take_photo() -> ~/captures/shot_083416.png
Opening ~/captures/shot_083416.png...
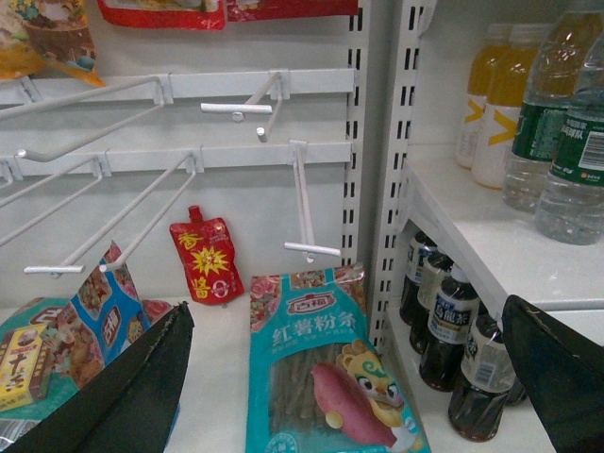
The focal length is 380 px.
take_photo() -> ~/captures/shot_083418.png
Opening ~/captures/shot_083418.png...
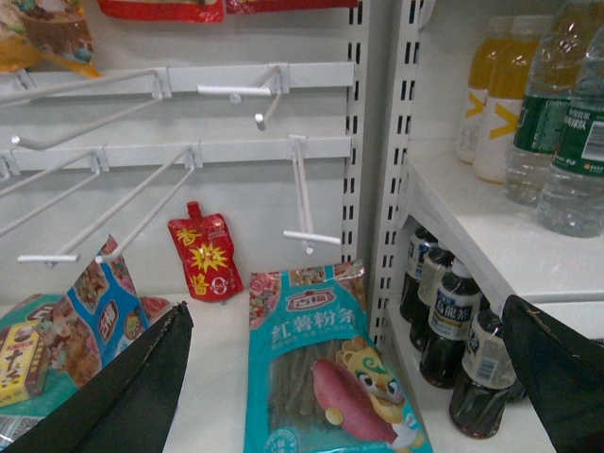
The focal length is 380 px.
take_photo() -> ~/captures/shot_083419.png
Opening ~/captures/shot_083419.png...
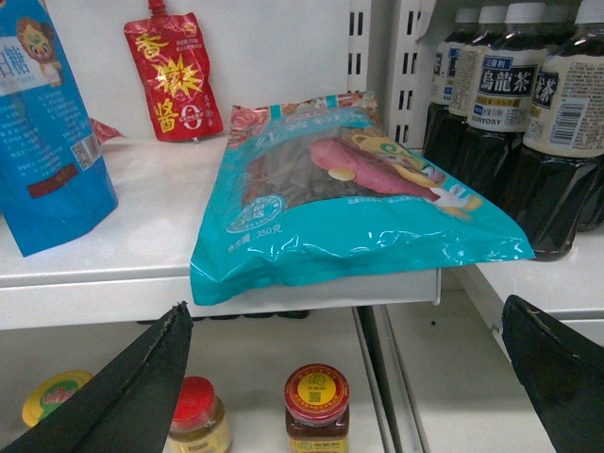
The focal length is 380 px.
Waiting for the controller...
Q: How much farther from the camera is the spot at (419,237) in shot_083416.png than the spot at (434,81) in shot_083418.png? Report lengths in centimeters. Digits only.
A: 8.7
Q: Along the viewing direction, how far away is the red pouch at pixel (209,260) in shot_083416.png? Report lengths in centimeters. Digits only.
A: 62.8
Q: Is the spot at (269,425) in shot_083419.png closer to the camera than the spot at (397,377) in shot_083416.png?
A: yes
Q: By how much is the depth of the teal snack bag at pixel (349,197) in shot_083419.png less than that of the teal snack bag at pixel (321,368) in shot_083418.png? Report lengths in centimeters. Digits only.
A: 21.3
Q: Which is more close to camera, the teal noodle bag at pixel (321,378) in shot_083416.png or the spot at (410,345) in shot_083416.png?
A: teal noodle bag at pixel (321,378) in shot_083416.png
